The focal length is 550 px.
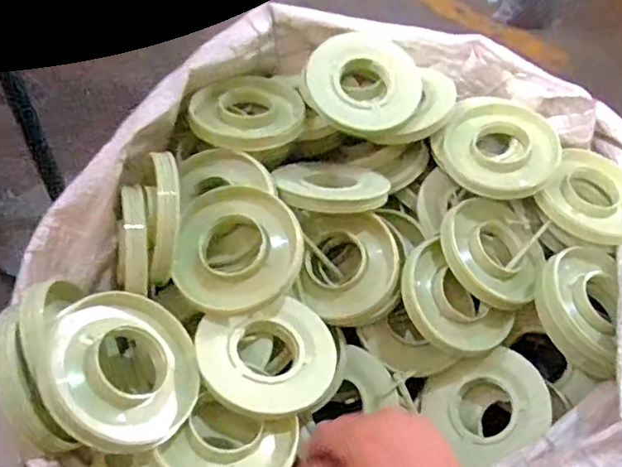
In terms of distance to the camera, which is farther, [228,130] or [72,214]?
[228,130]

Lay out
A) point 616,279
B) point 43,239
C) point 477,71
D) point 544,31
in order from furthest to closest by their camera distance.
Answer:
point 544,31 > point 477,71 > point 616,279 > point 43,239

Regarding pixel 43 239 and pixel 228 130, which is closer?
pixel 43 239

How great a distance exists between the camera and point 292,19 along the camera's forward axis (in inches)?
26.46

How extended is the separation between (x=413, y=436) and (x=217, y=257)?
282 mm

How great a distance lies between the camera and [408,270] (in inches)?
22.82

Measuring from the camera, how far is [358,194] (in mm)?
599

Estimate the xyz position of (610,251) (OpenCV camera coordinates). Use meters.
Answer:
(0.337, 0.020, 0.603)

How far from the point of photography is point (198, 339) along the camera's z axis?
50.4 cm

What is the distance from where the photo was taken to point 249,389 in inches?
19.29

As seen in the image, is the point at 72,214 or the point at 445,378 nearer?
the point at 72,214

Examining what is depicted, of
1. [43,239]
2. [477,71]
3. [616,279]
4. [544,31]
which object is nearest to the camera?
[43,239]

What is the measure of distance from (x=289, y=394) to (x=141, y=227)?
204 mm

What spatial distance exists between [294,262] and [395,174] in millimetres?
216

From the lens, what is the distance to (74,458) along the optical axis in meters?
0.465

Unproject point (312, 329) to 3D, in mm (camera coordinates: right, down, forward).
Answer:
(1, 95, 545)

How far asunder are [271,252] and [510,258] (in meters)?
0.272

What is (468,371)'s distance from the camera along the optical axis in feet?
1.910

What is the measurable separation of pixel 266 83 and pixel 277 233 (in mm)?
213

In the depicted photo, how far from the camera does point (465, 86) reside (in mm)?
726

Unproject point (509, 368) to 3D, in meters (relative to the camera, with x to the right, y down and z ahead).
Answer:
(0.209, 0.142, 0.565)

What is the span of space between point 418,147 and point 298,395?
0.350 meters

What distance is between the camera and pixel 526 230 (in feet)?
2.062
